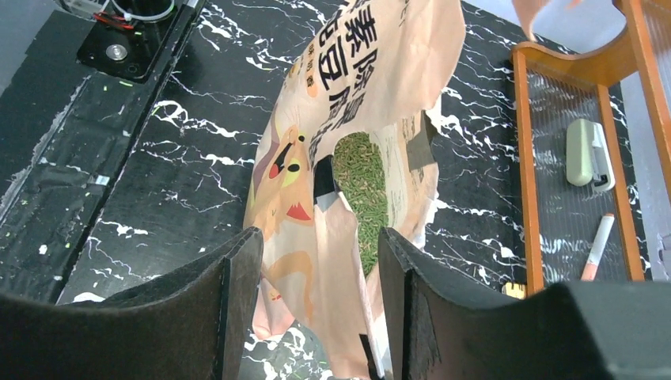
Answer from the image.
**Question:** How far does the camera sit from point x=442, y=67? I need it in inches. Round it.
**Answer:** 5 in

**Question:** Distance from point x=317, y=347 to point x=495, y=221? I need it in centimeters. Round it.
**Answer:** 28 cm

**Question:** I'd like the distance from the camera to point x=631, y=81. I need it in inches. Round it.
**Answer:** 25 in

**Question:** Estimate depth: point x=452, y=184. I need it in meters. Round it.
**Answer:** 0.44 m

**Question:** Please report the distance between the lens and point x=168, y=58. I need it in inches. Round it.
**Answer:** 15 in

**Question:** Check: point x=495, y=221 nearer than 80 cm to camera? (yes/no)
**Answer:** yes

